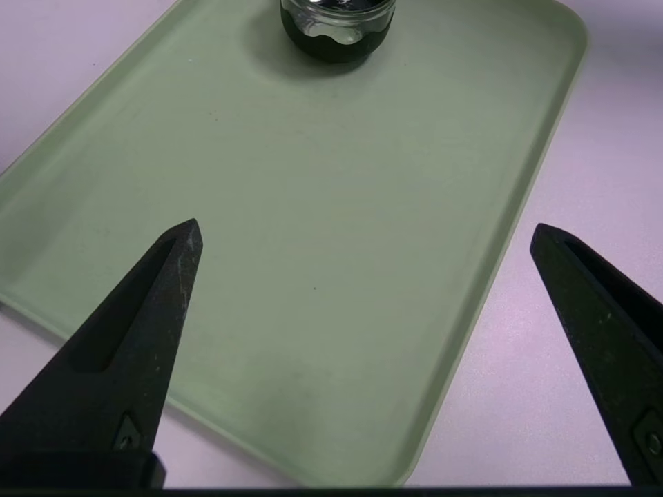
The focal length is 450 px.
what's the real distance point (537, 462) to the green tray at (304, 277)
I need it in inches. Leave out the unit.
6.2
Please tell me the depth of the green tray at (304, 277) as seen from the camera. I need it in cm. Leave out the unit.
25.2
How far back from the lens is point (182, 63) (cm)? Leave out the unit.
29.9
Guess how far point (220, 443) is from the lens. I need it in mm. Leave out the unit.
218
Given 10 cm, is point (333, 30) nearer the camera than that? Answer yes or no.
No
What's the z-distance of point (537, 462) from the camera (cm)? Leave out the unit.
22.9
